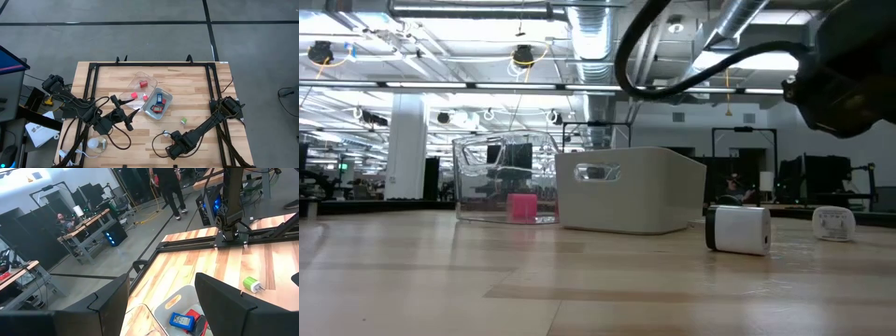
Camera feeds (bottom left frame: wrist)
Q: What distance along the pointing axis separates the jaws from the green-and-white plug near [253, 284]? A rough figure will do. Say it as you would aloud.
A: twenty-seven centimetres
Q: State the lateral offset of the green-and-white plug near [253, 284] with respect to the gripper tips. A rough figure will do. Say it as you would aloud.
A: right by twenty-eight centimetres
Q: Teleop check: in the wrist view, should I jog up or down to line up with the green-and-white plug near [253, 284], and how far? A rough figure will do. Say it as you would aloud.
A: down by seventeen centimetres
